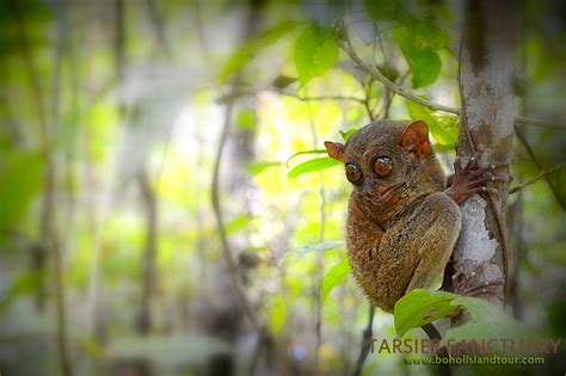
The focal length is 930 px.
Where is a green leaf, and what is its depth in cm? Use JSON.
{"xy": [445, 306], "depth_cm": 53.4}
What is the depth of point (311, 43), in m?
0.62
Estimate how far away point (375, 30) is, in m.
0.63
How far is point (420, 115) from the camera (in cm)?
62.9
